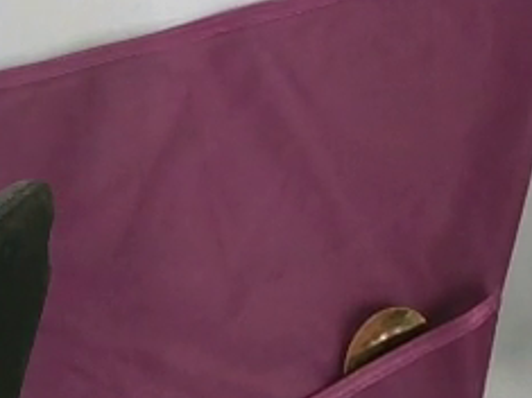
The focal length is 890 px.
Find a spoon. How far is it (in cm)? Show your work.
Location: (383, 338)
Edges: (344, 354), (416, 312)
Size in the image = sqrt((416 - 344)**2 + (354 - 312)**2) = 83 px
Physical size ~ 3.9 cm
Depth = focal length * physical size / size in the image = 890 * 3.9 / 83 = 41.8 cm
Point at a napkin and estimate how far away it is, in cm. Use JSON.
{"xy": [177, 154], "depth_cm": 37.6}
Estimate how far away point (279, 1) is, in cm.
41.5
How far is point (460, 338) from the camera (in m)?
0.407
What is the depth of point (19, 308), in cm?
13.3
